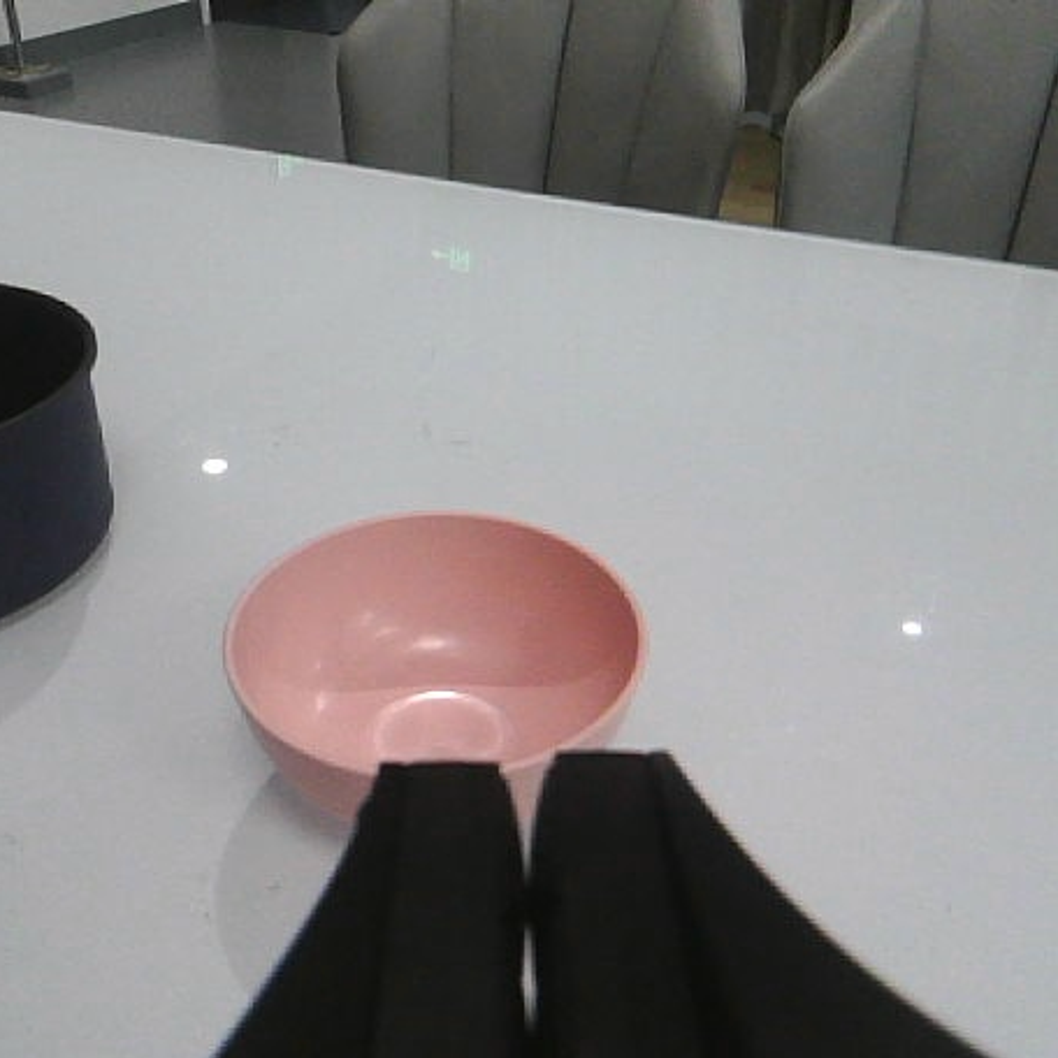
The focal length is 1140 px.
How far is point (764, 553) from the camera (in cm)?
50.6
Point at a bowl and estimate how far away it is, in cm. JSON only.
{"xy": [416, 636], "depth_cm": 41.7}
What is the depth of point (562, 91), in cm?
133.8
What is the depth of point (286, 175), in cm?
94.0
